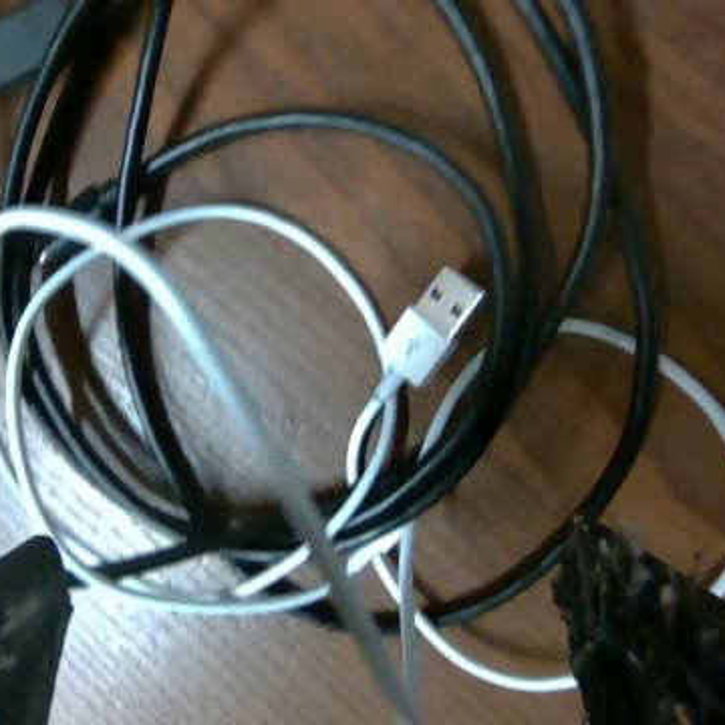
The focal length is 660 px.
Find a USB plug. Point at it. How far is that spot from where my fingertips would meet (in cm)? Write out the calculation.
Where the fingertips would meet: pixel (292, 599), depth ~ 9.5 cm
USB plug: pixel (417, 345), depth ~ 14.8 cm
Forward = object depth - fingertip depth = 14.8 - 9.5 = 5.3 cm
Right of the fingertips ~ 2.8 cm
Down from the fingertips ~ -3.8 cm
Total distance = sqrt(forward**2 + right**2 + down**2) = sqrt(5.3**2 + 2.8**2 + (-3.8)**2) = 7.1 cm
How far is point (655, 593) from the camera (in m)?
0.075
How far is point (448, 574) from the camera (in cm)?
16.3
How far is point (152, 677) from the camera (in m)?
0.184
